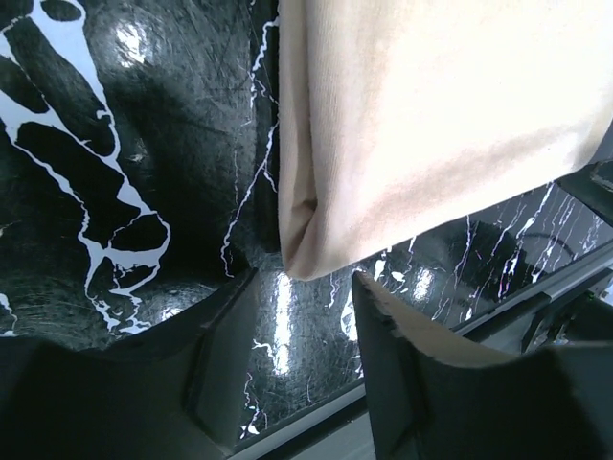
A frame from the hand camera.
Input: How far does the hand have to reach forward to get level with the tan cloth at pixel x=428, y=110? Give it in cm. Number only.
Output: 5.7
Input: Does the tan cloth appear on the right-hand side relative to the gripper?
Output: Yep.
